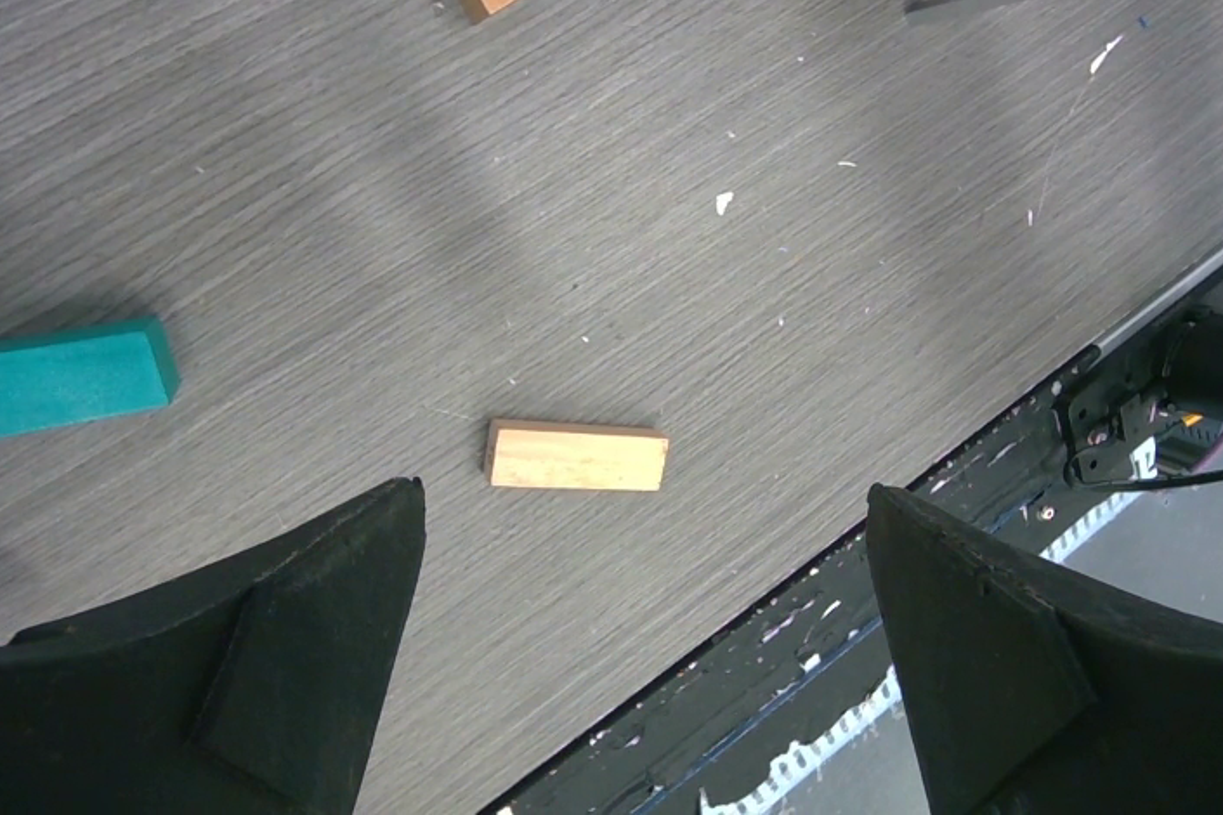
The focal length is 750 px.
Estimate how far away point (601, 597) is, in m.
0.350
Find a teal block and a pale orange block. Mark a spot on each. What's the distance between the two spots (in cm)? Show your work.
Teal block: at (85, 373), depth ≈ 22.2 cm
Pale orange block: at (545, 455), depth ≈ 30.2 cm
Offset across the image ≈ 13.0 cm
Depth offset = 30.2 − 22.2 = 8.0 cm
Distance = √(offset across the image² + depth offset²) = √(13.0² + 8.0²) = 15.3 cm
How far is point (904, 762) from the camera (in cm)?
47.8
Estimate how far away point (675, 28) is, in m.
0.289
